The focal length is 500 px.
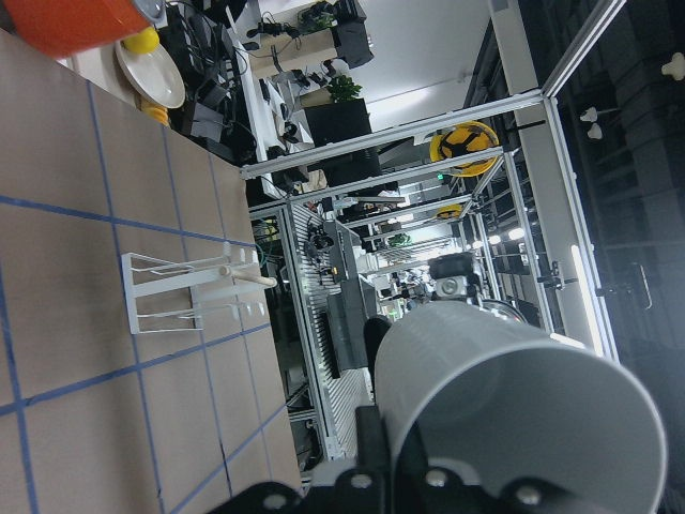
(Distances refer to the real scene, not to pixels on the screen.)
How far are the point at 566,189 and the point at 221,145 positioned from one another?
98.2 cm

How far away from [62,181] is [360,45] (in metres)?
1.82

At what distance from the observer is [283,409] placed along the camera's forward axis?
1.44m

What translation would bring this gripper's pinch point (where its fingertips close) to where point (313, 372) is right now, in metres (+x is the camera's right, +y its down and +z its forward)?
(-0.143, 0.398, 1.839)

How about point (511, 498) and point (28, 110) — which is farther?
point (28, 110)

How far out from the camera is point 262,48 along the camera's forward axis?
226.8 cm

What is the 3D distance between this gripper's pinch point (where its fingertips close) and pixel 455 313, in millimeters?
58

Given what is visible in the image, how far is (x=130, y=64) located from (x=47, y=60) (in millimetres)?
354

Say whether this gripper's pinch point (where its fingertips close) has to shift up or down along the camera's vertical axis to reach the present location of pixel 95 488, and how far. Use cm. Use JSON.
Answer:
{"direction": "down", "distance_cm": 23.6}

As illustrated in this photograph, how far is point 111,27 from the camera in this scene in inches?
30.41

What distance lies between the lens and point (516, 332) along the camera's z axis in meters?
0.15

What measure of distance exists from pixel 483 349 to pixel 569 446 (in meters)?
0.08

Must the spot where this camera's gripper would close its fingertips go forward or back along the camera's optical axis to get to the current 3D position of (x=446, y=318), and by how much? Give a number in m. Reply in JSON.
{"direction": "forward", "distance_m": 0.027}

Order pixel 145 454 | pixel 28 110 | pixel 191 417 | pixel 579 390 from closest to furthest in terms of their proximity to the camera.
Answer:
1. pixel 579 390
2. pixel 28 110
3. pixel 145 454
4. pixel 191 417

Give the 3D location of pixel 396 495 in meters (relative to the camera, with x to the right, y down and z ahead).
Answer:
(0.013, 0.059, 0.124)

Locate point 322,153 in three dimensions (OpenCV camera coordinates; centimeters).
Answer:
(-6.6, -30.6, 144.1)

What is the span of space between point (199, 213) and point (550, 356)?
1040 millimetres

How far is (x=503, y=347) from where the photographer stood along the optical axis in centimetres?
14.0

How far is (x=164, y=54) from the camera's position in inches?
45.30

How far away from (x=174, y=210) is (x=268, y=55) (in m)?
1.50

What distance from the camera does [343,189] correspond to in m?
2.05

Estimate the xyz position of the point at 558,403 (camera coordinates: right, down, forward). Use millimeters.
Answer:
(85, 58, 199)

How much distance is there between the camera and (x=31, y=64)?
0.68 m

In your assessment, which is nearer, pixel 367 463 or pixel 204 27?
pixel 367 463

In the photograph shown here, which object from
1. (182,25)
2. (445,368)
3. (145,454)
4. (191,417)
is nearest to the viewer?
(445,368)

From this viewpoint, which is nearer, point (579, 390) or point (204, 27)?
point (579, 390)

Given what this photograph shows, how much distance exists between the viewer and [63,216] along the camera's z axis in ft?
2.24
